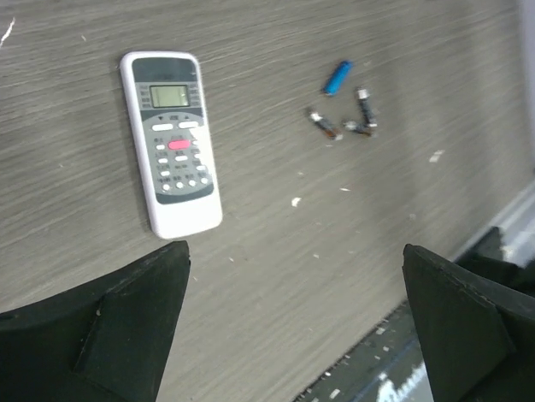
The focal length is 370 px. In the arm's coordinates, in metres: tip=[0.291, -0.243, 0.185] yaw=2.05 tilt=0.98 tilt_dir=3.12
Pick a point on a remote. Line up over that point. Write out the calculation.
Remote: at (159, 73)
Where the gripper would land: (173, 220)
Gap right in the picture ≈ -0.010 m
Gap up in the picture ≈ 0.103 m
Picture right, in the arm's axes = (cos(yaw), sin(yaw)) = (cos(2.05), sin(2.05)) = (-0.461, 0.887)
Picture up, in the arm's axes = (-sin(yaw), cos(yaw)) = (-0.887, -0.461)
Move = gap right × picture right + gap up × picture up = -0.010 × (-0.461, 0.887) + 0.103 × (-0.887, -0.461) = (-0.087, -0.056) m
New position = tip + move = (0.291, -0.243) + (-0.087, -0.056) = (0.204, -0.299) m
Length of the move = √((-0.087)² + (-0.056)²) = 0.103 m
Lined up to begin with (within 0.02 m)? 0.103 ≥ 0.02, so no
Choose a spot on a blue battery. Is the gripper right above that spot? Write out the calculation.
Blue battery: at (343, 69)
Where the gripper would land: (173, 220)
Gap right in the picture ≈ 0.170 m
Gap up in the picture ≈ 0.141 m
Picture right, in the arm's axes = (cos(yaw), sin(yaw)) = (cos(2.05), sin(2.05)) = (-0.461, 0.887)
Picture up, in the arm's axes = (-sin(yaw), cos(yaw)) = (-0.887, -0.461)
Move = gap right × picture right + gap up × picture up = 0.170 × (-0.461, 0.887) + 0.141 × (-0.887, -0.461) = (-0.203, 0.086) m
New position = tip + move = (0.291, -0.243) + (-0.203, 0.086) = (0.088, -0.157) m
Length of the move = √((-0.203)² + 0.086²) = 0.220 m
Lined up (within 0.02 m)? 0.220 ≥ 0.02, so no
